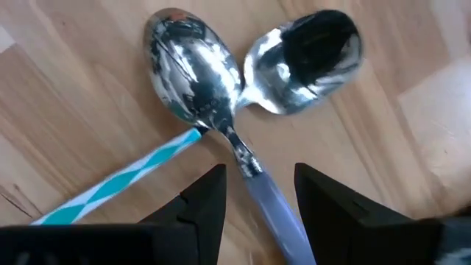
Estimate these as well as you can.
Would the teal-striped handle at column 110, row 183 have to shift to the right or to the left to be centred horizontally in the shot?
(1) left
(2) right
2

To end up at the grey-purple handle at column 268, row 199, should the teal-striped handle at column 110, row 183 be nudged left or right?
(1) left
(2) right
2

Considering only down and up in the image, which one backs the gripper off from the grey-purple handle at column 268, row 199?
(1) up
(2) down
1

